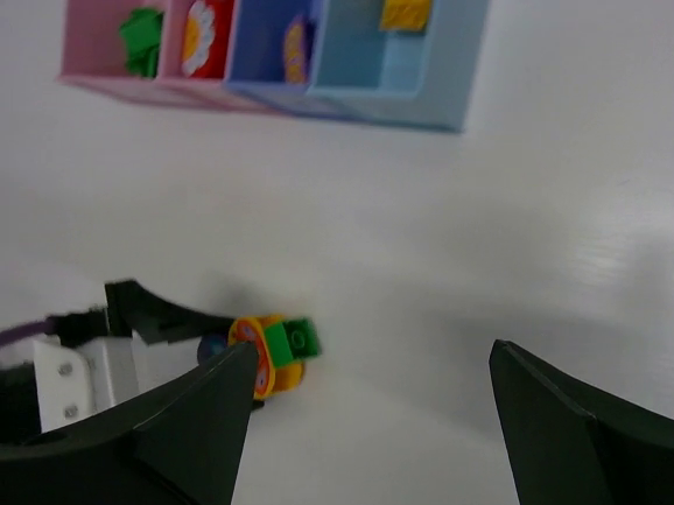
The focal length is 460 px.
measured fingertip distance to the light blue bin at (394, 78) (mm)	239
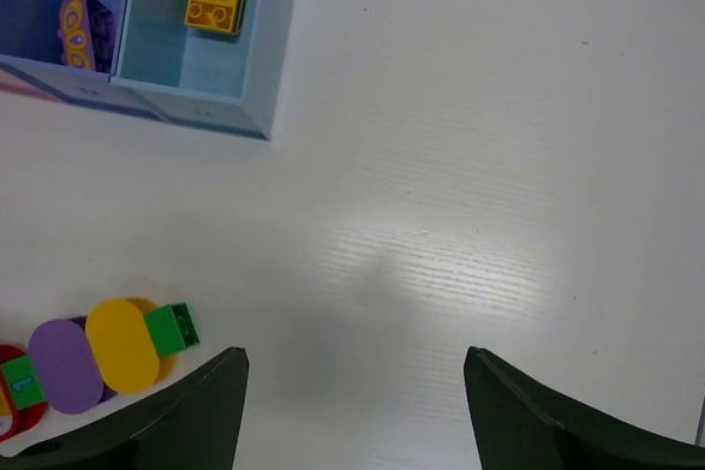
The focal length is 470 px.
measured fingertip distance to the green brick at (21, 376) (mm)	265
